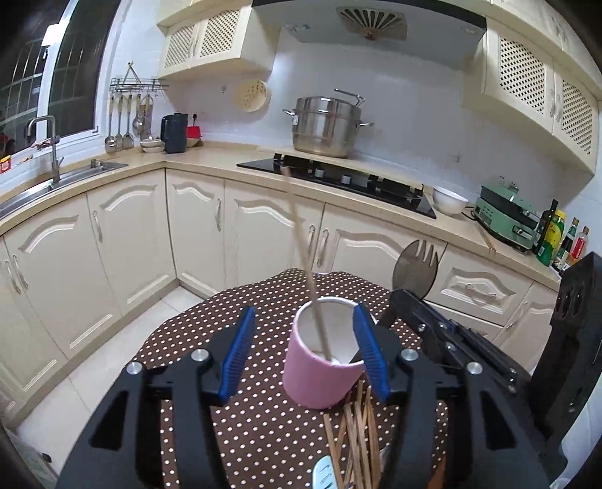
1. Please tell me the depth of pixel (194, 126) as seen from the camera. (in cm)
141.6 cm
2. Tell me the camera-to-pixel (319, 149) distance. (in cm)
85.3 cm
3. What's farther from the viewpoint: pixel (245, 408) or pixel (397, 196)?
Pixel (397, 196)
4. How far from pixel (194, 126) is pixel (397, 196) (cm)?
150.9 cm
